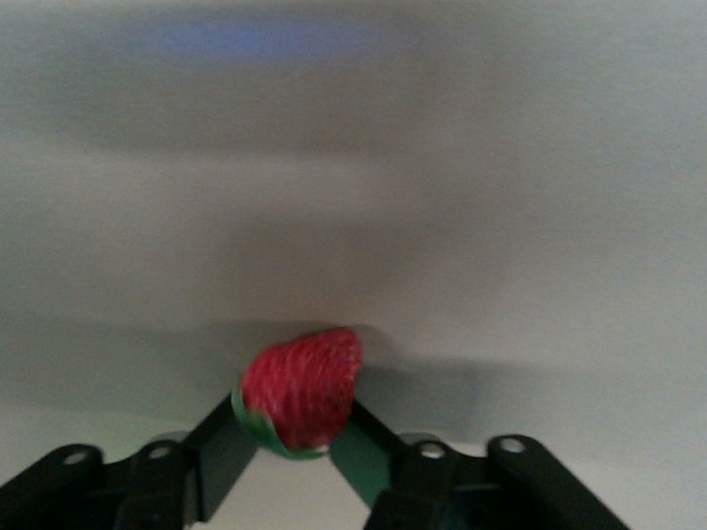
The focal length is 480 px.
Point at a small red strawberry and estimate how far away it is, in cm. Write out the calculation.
Pixel: (292, 398)
Edge pixels: (260, 442), (347, 329)
Span in pixels = sqrt((347 - 260)^2 + (442 - 329)^2) = 143 px
Physical span ≈ 3.7 cm
Depth = focal length * physical span / span in pixels = 480 * 3.7 / 143 = 12.4 cm
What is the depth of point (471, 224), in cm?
11.4
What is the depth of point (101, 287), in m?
0.14
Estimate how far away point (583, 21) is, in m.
0.09
